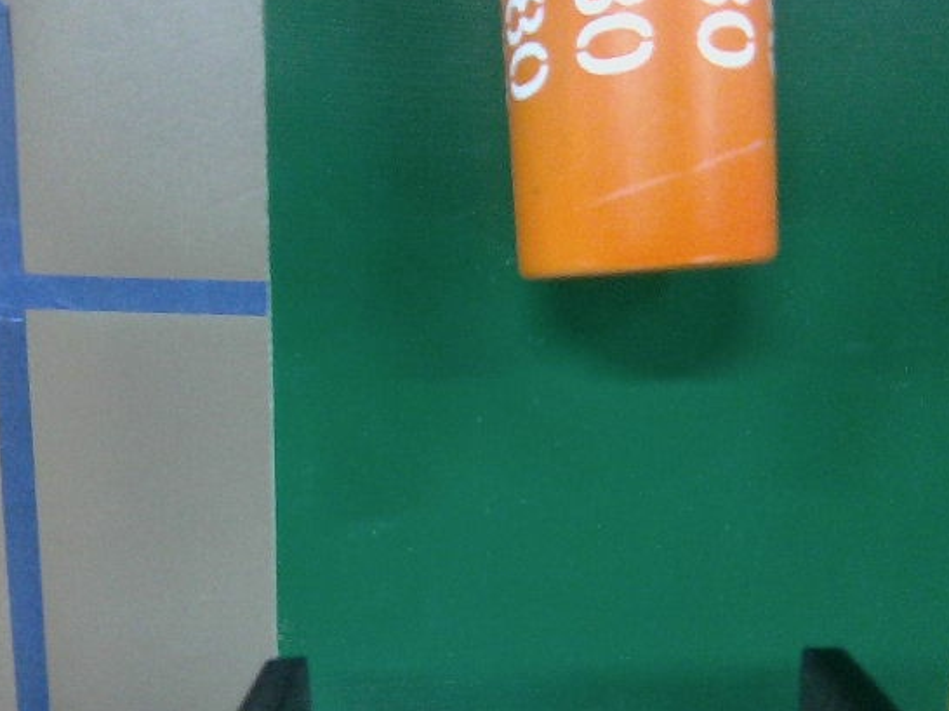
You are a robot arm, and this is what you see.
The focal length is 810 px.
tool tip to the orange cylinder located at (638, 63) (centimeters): 11.3
